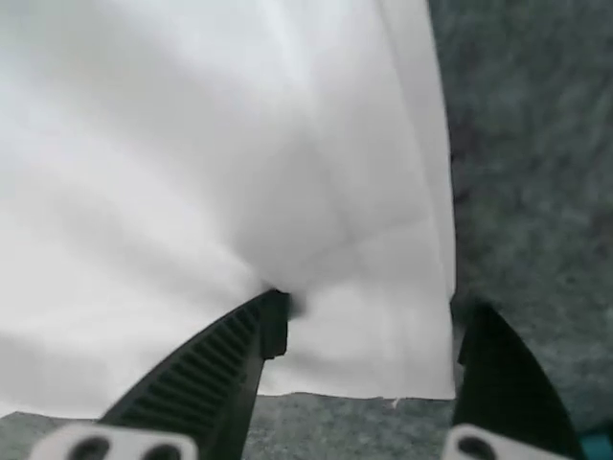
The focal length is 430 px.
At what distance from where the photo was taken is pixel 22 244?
108mm

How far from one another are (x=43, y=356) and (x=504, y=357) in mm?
133

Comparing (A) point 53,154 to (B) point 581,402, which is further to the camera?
(B) point 581,402

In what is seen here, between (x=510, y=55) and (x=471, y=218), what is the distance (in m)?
0.034

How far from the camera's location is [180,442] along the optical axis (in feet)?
0.248

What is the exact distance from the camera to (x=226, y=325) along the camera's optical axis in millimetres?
104

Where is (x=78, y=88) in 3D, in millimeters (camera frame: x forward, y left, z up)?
(84, 46, 27)

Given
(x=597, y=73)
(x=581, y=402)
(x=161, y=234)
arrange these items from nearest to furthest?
(x=597, y=73), (x=161, y=234), (x=581, y=402)

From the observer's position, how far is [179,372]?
3.62 inches

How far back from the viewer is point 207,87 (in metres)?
0.082

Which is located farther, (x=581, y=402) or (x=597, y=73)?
(x=581, y=402)

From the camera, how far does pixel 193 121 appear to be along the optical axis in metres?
0.086

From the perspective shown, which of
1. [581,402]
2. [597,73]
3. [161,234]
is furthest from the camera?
[581,402]

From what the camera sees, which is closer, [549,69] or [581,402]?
[549,69]

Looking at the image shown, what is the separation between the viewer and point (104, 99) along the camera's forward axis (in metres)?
0.085

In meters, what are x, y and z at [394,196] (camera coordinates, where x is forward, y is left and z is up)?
(0.093, -0.017, 0.007)

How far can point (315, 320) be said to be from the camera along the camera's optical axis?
0.384 feet

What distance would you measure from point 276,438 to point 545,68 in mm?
139

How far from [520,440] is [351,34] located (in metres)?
0.076

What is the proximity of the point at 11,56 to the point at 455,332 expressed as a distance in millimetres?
117

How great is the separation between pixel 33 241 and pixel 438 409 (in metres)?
0.125

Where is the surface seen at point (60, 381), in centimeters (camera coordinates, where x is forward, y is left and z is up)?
(14.2, 8.4, -5.0)

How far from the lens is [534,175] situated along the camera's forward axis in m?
0.088
